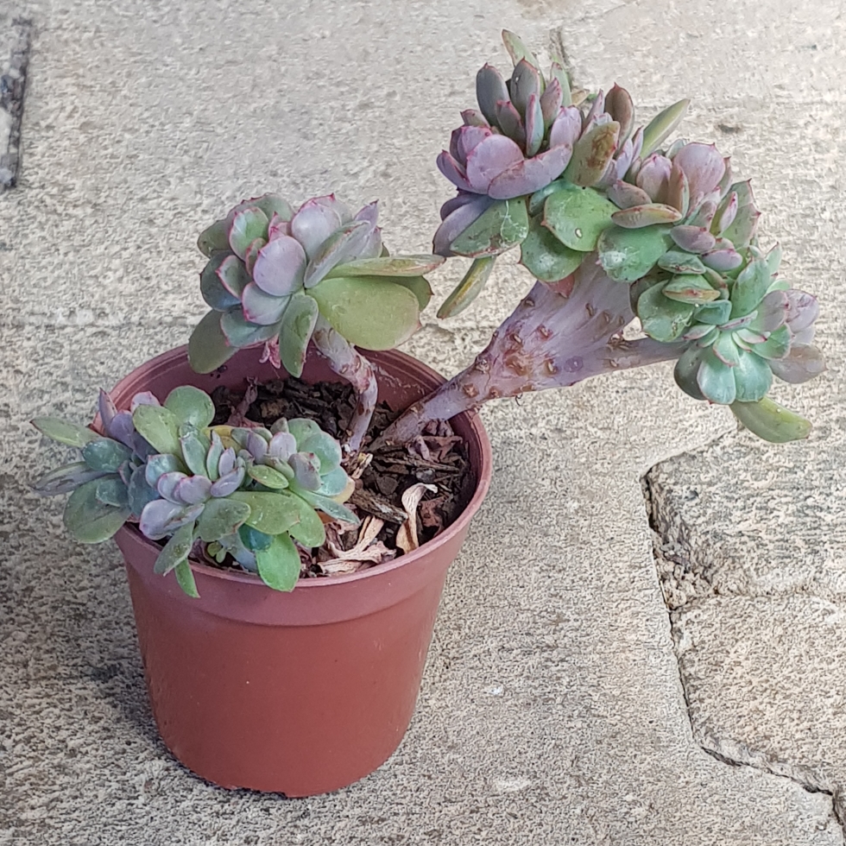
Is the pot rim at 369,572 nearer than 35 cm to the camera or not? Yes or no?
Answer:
no
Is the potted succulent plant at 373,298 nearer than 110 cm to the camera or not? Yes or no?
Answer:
yes
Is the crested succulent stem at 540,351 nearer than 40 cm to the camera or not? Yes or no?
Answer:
no
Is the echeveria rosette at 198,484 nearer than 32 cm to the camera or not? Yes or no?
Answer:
no
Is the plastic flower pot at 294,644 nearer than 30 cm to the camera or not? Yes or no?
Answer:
no
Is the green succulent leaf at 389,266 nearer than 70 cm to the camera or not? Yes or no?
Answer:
yes
